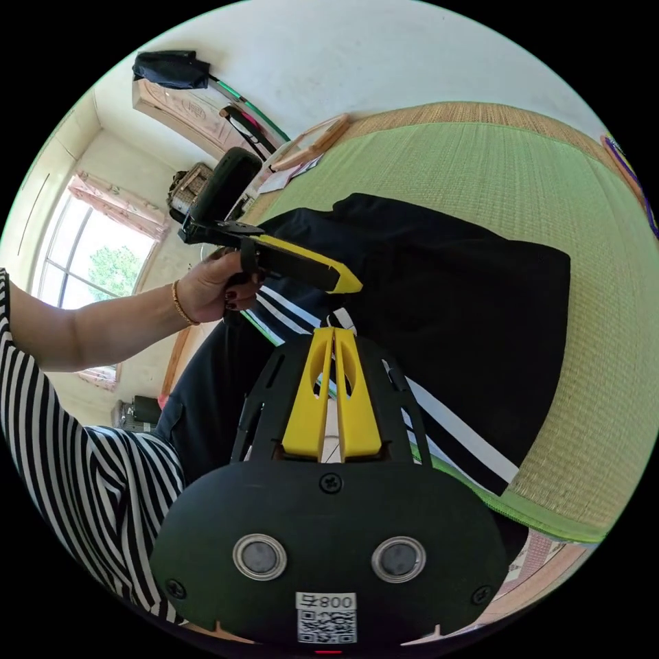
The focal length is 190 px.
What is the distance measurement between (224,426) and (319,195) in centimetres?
73.9

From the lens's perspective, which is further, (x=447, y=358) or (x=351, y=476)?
(x=447, y=358)

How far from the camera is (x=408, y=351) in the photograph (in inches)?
9.00

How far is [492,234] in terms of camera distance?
0.198m

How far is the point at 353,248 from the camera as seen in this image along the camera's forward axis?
33.7cm

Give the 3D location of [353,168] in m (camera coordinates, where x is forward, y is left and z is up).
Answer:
(0.523, -0.076, 0.581)

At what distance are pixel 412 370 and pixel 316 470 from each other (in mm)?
200

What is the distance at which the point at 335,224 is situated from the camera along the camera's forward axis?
1.267 feet

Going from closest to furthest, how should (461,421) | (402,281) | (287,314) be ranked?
(461,421)
(402,281)
(287,314)

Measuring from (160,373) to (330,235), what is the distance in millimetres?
4600

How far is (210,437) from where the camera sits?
1.046 feet

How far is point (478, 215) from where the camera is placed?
0.818 ft

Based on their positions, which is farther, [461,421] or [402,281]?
[402,281]

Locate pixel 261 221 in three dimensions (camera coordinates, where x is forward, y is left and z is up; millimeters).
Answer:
(773, 331, 528)

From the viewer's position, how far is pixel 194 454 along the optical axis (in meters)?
0.286

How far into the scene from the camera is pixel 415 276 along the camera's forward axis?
24.8 cm

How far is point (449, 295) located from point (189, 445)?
0.532 m

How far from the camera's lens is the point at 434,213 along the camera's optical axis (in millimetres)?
263

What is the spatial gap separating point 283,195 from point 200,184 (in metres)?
2.272

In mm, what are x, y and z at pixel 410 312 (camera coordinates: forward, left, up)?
(239, -103, 29)

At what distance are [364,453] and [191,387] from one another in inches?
19.44

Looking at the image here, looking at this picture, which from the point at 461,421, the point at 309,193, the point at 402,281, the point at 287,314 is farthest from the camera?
the point at 309,193
